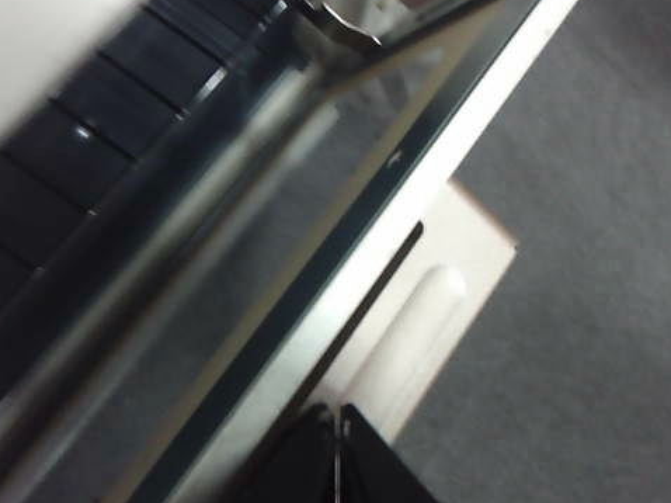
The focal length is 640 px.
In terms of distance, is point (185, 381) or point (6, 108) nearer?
point (6, 108)

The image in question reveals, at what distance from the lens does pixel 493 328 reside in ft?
1.001

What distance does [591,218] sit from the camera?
0.324 metres

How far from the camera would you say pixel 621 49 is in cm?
35.0

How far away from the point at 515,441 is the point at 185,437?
0.757 ft

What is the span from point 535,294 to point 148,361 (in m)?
0.184

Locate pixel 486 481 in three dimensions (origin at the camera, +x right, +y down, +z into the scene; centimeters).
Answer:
(6.9, 10.5, 28.8)

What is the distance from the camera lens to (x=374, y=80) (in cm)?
24.0

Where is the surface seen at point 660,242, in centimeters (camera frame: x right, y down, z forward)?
(16.5, -0.5, 32.5)

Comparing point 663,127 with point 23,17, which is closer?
point 23,17

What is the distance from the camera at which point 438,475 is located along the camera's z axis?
28.6 cm

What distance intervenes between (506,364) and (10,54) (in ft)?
0.777

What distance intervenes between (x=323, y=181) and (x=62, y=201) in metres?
0.116

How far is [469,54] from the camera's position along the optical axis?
111mm

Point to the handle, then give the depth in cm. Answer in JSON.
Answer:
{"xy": [423, 321], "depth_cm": 12.5}

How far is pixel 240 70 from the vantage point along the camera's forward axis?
0.237 metres

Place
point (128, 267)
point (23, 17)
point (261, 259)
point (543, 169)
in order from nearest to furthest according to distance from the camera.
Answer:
point (23, 17)
point (128, 267)
point (261, 259)
point (543, 169)

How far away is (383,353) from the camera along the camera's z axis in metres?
0.122
